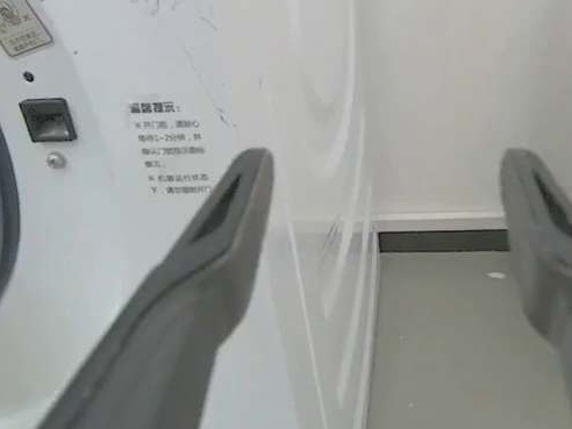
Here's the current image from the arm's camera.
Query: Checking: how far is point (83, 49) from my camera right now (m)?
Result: 0.246 metres.
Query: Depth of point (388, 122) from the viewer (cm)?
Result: 81.3 centimetres.
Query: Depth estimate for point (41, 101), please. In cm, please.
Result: 28.8 centimetres.
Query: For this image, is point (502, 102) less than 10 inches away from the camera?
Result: No.
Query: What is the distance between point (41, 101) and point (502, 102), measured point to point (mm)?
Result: 631 millimetres.
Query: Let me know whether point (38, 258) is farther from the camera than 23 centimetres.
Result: Yes.
